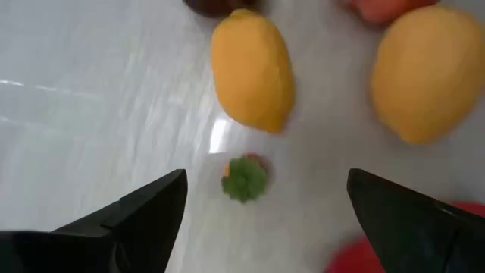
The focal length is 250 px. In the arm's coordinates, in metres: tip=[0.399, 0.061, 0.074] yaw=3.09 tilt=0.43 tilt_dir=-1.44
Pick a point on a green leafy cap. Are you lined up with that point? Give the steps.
Green leafy cap: at (244, 178)
Spot straight below the gripper: (266, 171)
Offset right in the image ≈ -0.016 m
Offset up in the image ≈ -0.005 m
Image right, in the arm's axes = (cos(yaw), sin(yaw)) = (cos(3.09), sin(3.09)) = (-0.999, 0.052)
Image up, in the arm's axes = (-sin(yaw), cos(yaw)) = (-0.052, -0.999)
Move = offset right × image right + offset up × image up = -0.016 × (-0.999, 0.052) + (-0.005) × (-0.052, -0.999) = (0.016, 0.004) m
Target = tip + move = (0.399, 0.061) + (0.016, 0.004) = (0.415, 0.065) m
Distance to move = √(0.016² + 0.004²) = 0.016 m
Lined up (within 0.02 m)? 0.016 < 0.02, so yes
